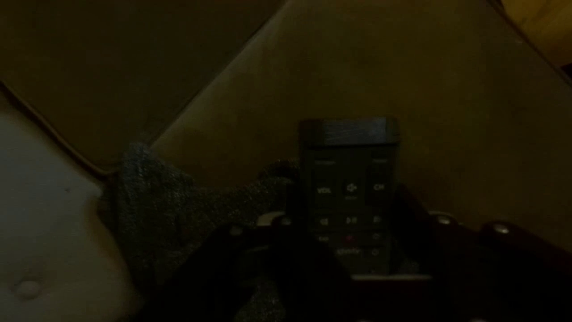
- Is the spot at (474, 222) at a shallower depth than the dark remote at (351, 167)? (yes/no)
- No
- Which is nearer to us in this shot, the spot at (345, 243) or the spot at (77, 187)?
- The spot at (345, 243) is closer to the camera.
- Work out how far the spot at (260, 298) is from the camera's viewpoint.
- 33.1cm from the camera.
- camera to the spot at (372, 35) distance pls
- 42.4cm from the camera.
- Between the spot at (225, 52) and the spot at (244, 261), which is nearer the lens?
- The spot at (244, 261) is in front.
